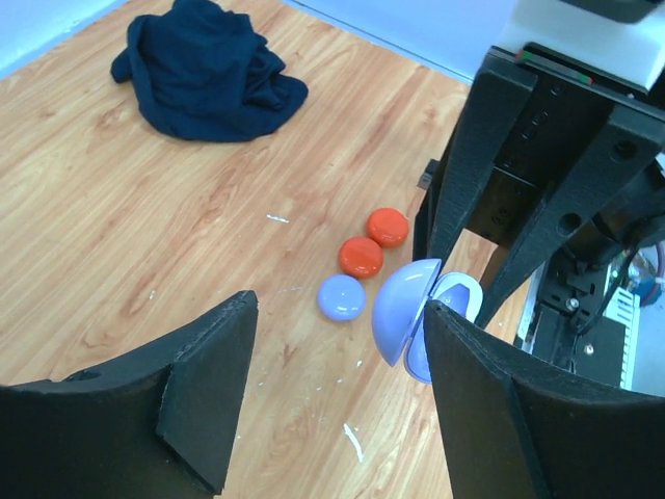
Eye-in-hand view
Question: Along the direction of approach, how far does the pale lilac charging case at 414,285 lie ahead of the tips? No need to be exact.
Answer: About 0.01 m

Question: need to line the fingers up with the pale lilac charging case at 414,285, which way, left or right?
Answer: Right

